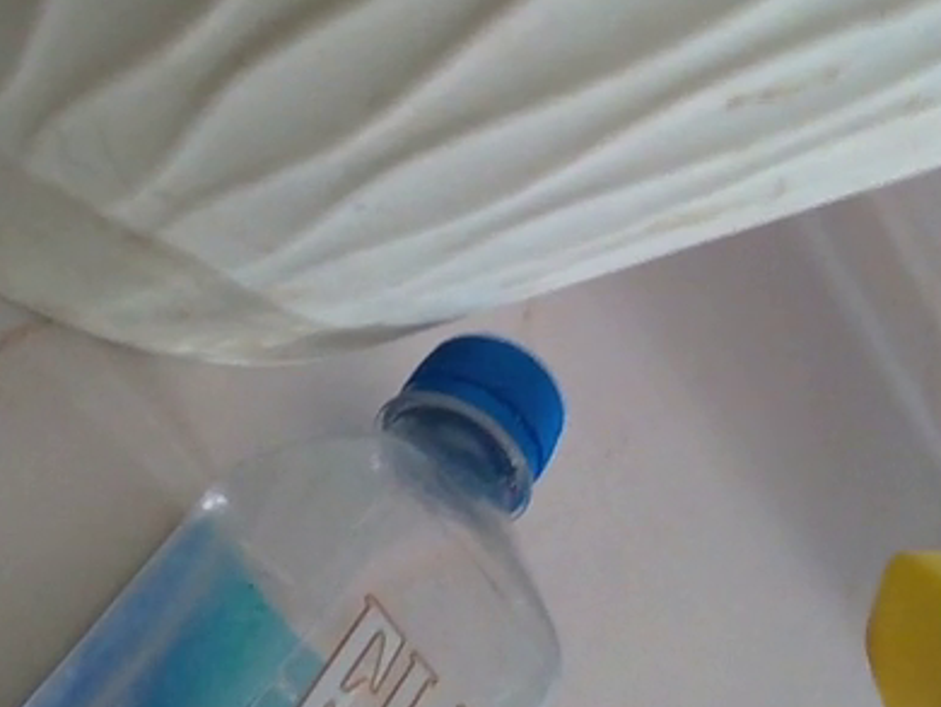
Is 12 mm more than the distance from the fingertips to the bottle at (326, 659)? No.
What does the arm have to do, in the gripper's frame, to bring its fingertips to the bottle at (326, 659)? Left 8 mm, down 22 mm and forward 13 mm.
